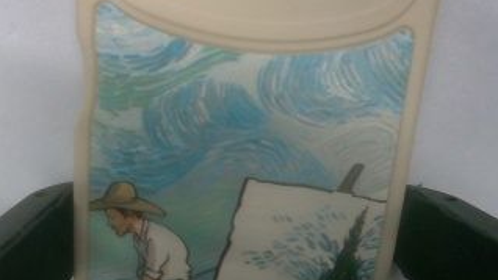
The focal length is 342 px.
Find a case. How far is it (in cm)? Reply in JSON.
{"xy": [242, 179], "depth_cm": 7.5}
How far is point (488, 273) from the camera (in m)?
0.063
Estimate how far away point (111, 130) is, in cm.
7.3
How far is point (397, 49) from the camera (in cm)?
7.3
